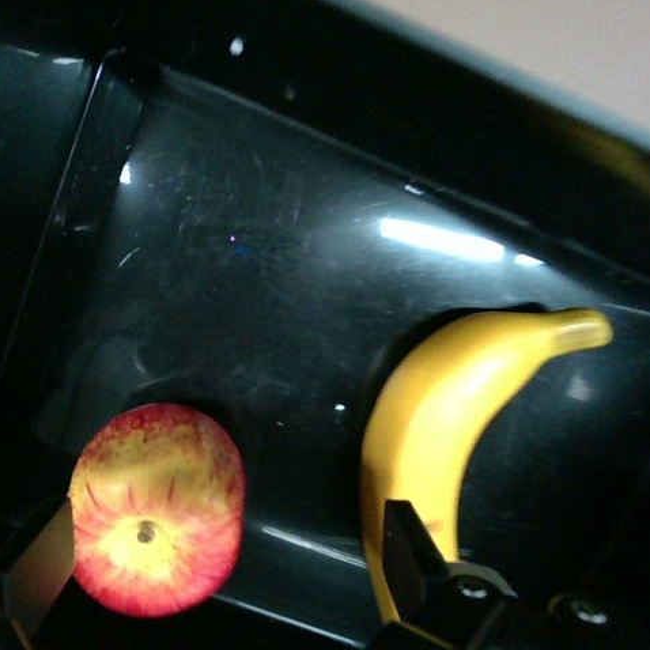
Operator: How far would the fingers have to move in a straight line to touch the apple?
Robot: approx. 31 mm
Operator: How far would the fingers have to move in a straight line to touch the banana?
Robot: approx. 98 mm
